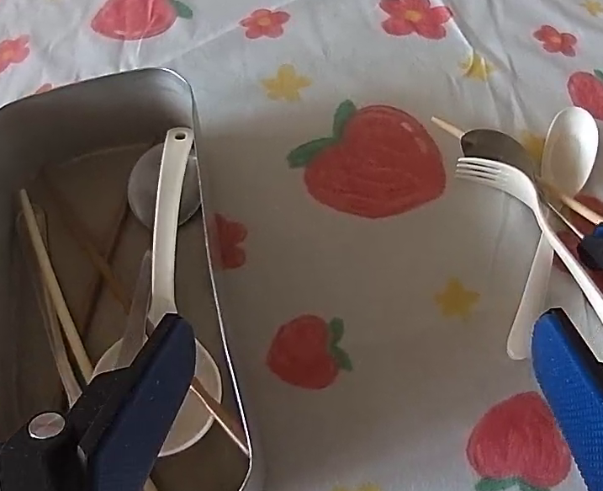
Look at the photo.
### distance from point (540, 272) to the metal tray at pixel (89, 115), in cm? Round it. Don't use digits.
Twenty-five centimetres

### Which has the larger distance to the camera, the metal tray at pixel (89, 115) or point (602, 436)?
The metal tray at pixel (89, 115)

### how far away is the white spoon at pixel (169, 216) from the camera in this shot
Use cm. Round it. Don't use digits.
Twenty-three centimetres

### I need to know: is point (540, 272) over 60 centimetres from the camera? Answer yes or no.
No

